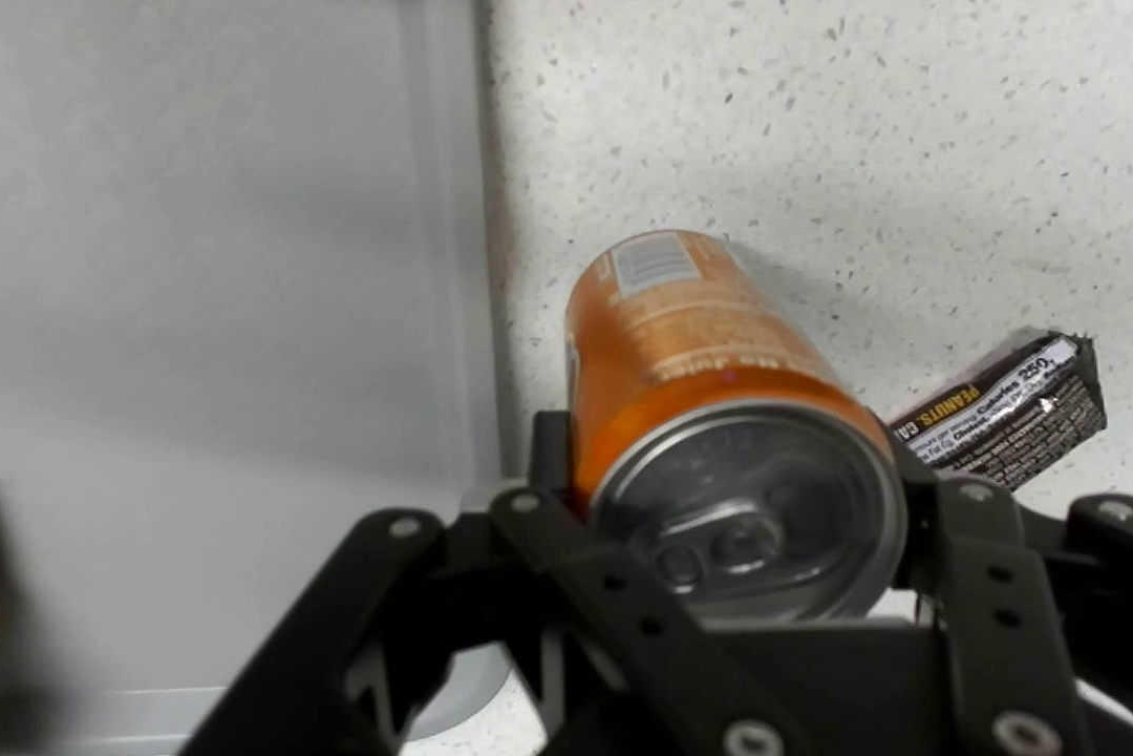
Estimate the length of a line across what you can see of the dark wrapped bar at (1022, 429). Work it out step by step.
Physical span ≈ 3.7 cm
Edge pixels: (978, 364), (1048, 466)
Span in pixels = √((1048 − 978)² + (466 − 364)²) = 124 px
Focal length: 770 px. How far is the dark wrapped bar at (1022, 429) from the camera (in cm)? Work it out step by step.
Distance from the camera = focal length × physical span / span in pixels = 770 × 3.7 / 124 = 23.0 cm
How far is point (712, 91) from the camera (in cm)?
20.3
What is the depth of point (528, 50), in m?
0.20
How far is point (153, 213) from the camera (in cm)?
21.0
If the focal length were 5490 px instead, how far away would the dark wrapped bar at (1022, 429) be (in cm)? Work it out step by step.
Distance from the camera = focal length × physical span / span in pixels = 5490 × 3.7 / 124 = 163.8 cm
